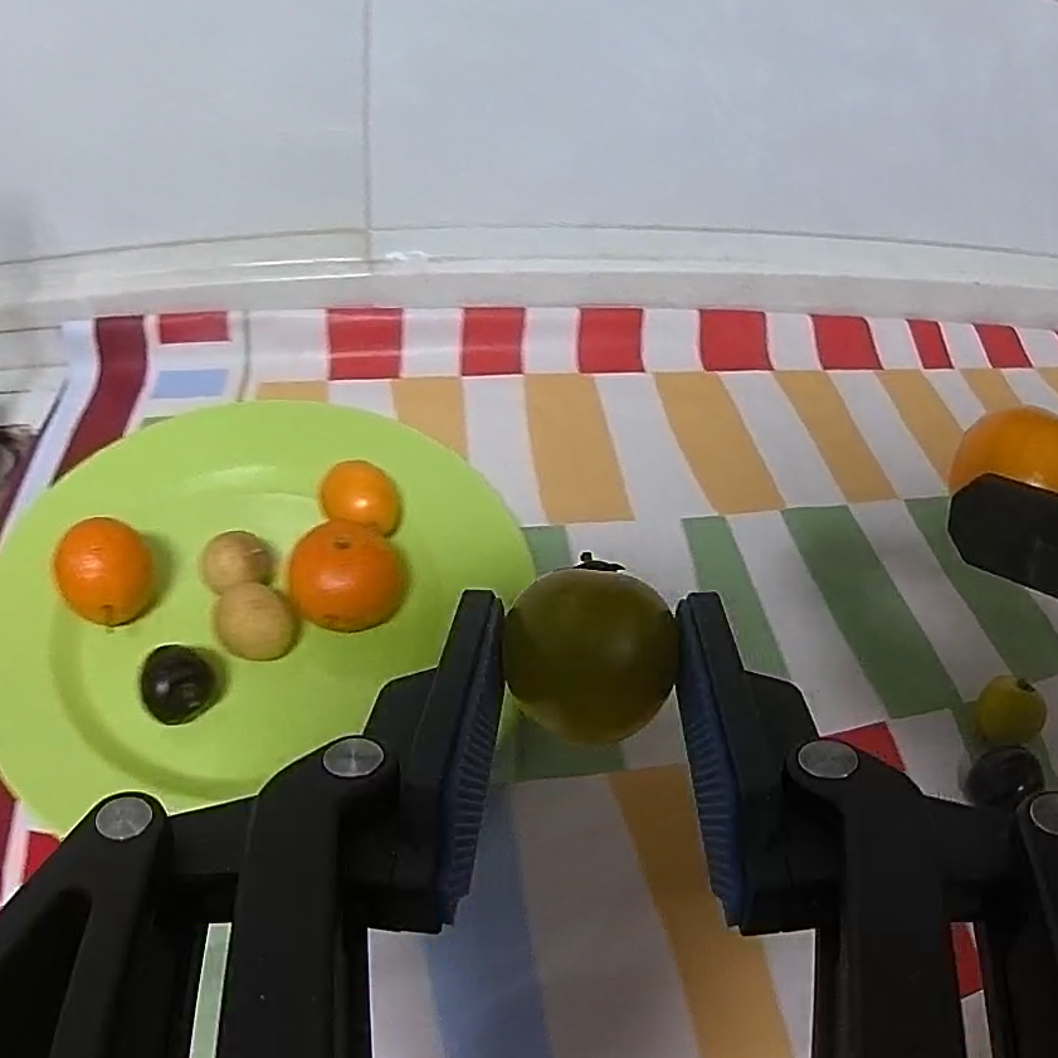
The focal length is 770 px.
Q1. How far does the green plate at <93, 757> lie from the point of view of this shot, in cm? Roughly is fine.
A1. 20

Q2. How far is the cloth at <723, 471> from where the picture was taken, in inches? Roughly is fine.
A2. 14

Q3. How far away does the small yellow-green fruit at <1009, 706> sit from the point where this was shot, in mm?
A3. 241

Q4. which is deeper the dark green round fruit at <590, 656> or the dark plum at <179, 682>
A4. dark plum

